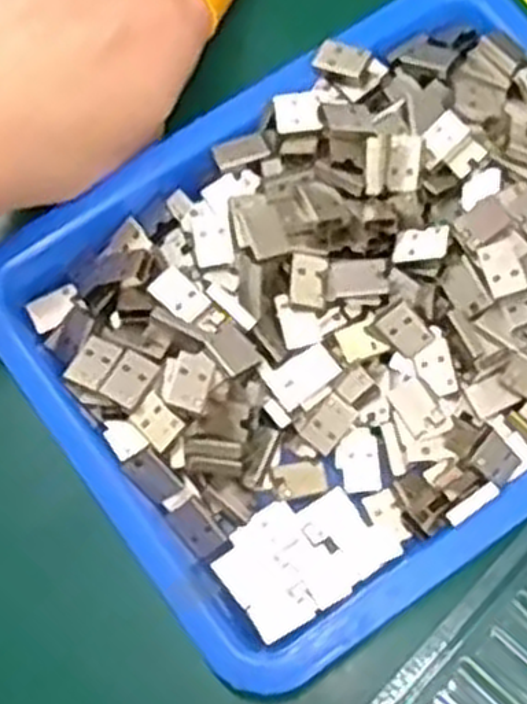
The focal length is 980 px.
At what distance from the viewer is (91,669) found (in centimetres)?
31.9

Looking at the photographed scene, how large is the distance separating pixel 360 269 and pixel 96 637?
0.15 meters

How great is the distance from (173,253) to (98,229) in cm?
3.4

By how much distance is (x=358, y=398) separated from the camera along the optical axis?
1.054 feet

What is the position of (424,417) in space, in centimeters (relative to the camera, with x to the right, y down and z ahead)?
(5.1, 2.1, 30.9)

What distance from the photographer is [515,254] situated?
0.31m

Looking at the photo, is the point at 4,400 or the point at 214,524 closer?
the point at 214,524

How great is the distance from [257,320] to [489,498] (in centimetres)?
9.4

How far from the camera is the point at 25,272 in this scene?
1.119 ft

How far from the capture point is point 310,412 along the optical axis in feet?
1.04

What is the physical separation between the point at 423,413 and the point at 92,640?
5.18 inches

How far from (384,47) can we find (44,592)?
0.22 m

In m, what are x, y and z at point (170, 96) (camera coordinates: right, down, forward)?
(-0.031, -0.085, 0.347)

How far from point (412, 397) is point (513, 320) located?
4.1 centimetres

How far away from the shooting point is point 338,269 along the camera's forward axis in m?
0.32

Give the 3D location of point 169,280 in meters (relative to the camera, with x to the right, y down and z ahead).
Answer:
(-0.030, -0.022, 0.322)

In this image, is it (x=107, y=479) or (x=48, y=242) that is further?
(x=48, y=242)

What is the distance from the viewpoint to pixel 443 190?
0.33 meters

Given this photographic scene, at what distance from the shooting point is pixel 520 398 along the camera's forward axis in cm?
30.6

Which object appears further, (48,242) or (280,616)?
(48,242)

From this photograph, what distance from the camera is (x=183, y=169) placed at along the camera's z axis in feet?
1.14
